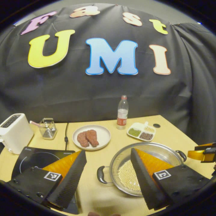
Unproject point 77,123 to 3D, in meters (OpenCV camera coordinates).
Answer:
(-0.221, 0.124, 0.658)

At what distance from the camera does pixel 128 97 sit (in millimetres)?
656

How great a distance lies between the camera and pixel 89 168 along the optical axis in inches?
12.36

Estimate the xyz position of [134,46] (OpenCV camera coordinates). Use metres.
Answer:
(0.190, -0.500, 0.529)

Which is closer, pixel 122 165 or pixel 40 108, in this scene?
pixel 122 165

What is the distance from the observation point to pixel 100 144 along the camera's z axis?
45.9 cm

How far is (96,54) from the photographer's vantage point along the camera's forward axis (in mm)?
511

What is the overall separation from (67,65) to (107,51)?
273 mm

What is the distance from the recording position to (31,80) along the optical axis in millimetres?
469

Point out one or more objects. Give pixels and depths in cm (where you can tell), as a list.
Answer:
- pot (120, 157): 31.9 cm
- white toaster (14, 132)
- wire holder (48, 128)
- cooktop (36, 157): 26.5 cm
- water bottle (122, 112)

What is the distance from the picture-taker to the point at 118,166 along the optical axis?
29.2 centimetres

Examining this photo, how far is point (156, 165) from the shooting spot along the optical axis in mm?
87

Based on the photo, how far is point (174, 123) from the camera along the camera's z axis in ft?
2.817

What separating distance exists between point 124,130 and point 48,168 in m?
0.542

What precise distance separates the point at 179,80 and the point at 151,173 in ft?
3.060

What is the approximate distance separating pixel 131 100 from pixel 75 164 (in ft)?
2.049

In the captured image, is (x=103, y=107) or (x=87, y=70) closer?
(x=87, y=70)

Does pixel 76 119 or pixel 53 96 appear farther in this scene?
pixel 76 119
